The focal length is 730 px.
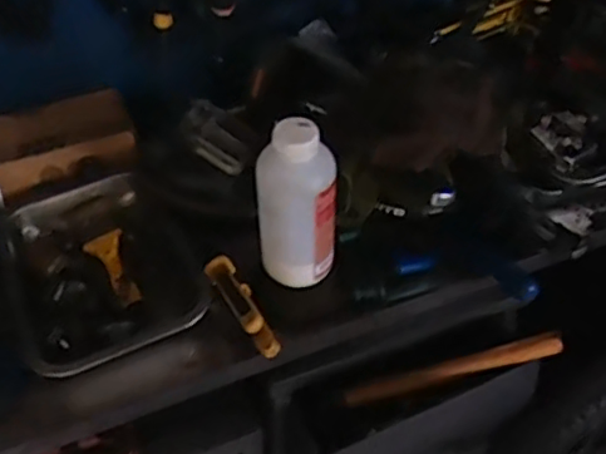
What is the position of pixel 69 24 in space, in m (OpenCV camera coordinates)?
(-0.268, -0.233, 0.826)

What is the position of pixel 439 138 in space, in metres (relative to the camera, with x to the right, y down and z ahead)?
(0.148, -0.096, 0.787)

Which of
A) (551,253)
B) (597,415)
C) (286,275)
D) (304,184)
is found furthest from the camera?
(597,415)

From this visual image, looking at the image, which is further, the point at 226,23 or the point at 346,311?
the point at 226,23

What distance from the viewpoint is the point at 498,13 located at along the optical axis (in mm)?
1056

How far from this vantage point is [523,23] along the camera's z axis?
1.05 m

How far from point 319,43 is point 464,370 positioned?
0.45 metres

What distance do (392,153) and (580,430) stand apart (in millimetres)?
440

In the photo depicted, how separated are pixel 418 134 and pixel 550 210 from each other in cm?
21.0

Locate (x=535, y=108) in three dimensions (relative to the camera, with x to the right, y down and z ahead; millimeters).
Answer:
(270, -138, 847)

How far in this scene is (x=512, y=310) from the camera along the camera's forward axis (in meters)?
0.89

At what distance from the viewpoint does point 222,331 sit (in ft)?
2.52

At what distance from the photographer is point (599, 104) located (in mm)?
986

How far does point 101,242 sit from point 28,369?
17.9cm

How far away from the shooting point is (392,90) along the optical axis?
80.2 cm

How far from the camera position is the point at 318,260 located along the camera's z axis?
71.4 centimetres

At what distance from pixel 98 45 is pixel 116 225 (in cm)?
21.4

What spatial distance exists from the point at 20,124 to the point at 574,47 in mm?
753

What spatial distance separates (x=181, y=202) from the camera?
2.740ft

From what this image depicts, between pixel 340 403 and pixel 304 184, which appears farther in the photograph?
pixel 340 403

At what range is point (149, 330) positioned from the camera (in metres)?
0.72

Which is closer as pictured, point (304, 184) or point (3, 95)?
point (304, 184)

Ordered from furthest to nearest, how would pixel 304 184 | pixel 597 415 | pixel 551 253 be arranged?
1. pixel 597 415
2. pixel 551 253
3. pixel 304 184
